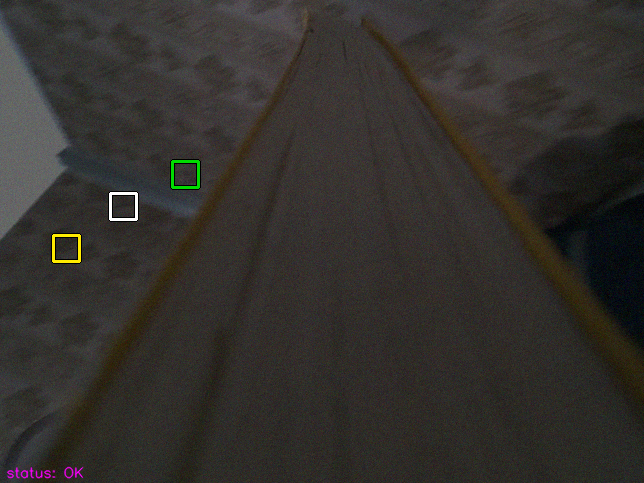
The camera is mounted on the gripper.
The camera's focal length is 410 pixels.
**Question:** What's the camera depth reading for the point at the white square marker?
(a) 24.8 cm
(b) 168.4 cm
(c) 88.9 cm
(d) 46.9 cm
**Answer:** (c) 88.9 cm

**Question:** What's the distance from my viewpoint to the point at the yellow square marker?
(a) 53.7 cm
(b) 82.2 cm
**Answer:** (b) 82.2 cm

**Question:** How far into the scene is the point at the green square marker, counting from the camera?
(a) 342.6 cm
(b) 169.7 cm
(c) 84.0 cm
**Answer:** (c) 84.0 cm

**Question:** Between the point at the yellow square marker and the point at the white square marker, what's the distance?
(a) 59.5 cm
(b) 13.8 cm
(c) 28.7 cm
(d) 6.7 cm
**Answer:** (b) 13.8 cm

